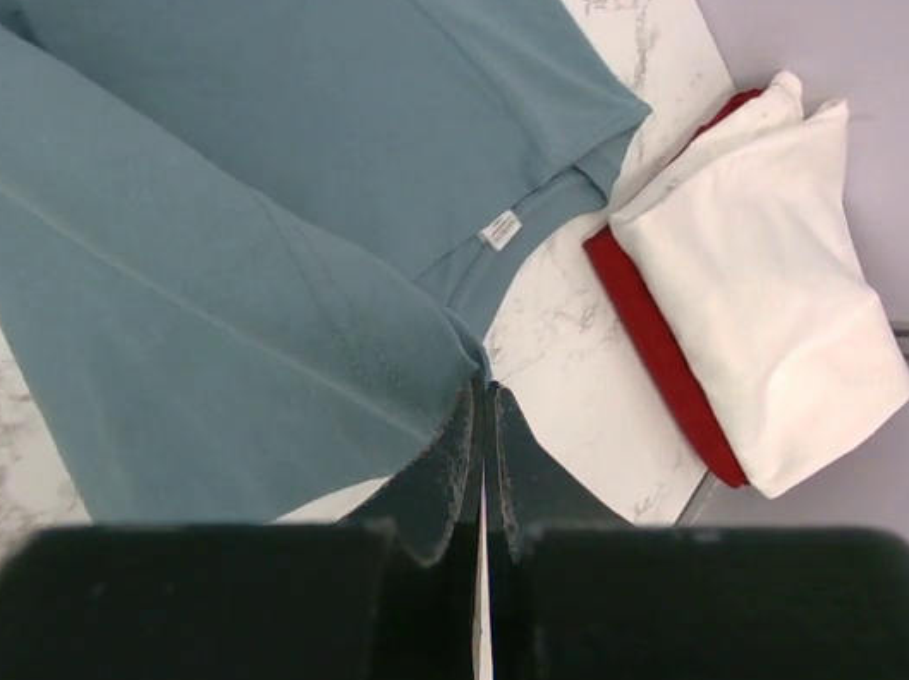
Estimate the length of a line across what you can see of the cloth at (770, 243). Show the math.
True span ≈ 24.1 cm
Opposite edges: (709, 131), (874, 432)
Apparent span = √((874 − 709)² + (432 − 131)²) = 343 px
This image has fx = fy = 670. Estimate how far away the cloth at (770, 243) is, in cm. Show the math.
Depth = focal length × true span ÷ apparent span = 670 × 24.1 ÷ 343 = 47.1 cm
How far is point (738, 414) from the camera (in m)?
0.454
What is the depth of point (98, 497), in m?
0.247
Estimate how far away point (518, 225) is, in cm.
40.6
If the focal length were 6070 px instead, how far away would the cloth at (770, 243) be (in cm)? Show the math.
Depth = focal length × true span ÷ apparent span = 6070 × 24.1 ÷ 343 = 426.5 cm
